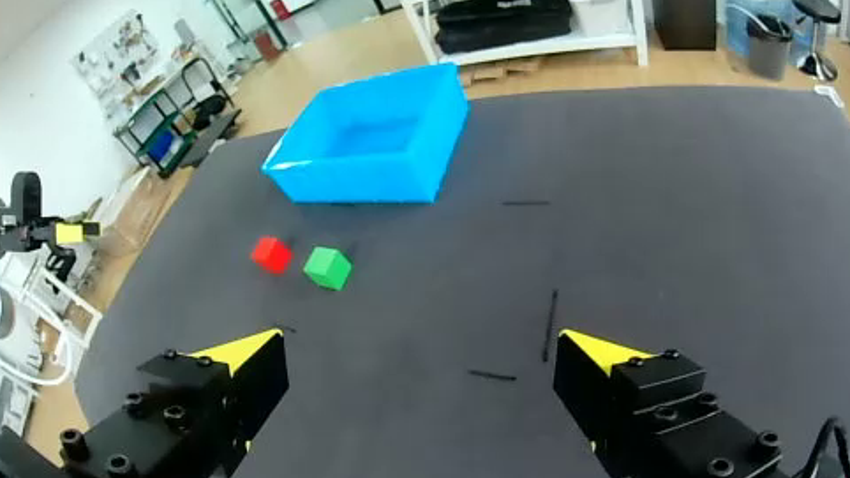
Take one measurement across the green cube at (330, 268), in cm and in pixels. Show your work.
True span: about 4.5 cm
Opposite edges: (308, 258), (348, 277)
Span in pixels = sqrt((348 - 308)^2 + (277 - 258)^2) = 44 px
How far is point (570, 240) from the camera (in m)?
0.30
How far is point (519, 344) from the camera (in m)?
0.26
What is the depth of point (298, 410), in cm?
28.4
